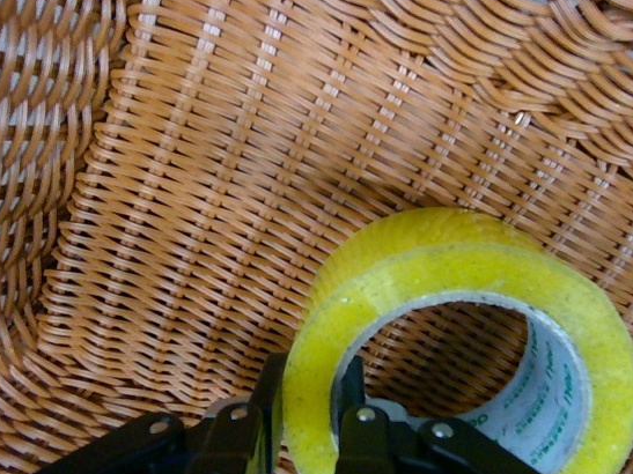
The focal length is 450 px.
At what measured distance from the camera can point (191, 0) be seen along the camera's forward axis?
0.498 ft

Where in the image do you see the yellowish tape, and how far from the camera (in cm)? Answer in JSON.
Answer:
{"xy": [465, 275], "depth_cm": 12.5}

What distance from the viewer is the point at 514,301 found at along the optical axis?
12.5 centimetres

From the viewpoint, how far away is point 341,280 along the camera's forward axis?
0.136 meters

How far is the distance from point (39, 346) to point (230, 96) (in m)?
0.130

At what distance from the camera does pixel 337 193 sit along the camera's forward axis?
17.2cm

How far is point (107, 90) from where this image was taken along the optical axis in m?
0.161

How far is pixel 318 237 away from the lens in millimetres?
178

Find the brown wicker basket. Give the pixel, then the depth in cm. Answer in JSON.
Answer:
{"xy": [199, 178], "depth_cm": 17.2}

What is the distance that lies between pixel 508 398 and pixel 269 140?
0.141 m

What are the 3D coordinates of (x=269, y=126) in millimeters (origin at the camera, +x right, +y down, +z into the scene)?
(-17, -41, 165)

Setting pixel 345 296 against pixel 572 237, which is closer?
pixel 345 296

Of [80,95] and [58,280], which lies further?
[58,280]

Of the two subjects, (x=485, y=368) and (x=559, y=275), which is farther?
(x=485, y=368)

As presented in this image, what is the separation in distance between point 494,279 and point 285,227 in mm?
84

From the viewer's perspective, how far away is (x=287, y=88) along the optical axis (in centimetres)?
16.2

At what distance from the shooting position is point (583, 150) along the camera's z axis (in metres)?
0.165

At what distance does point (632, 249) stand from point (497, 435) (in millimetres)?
93

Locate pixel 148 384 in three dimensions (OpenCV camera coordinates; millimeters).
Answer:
(-72, 64, 198)
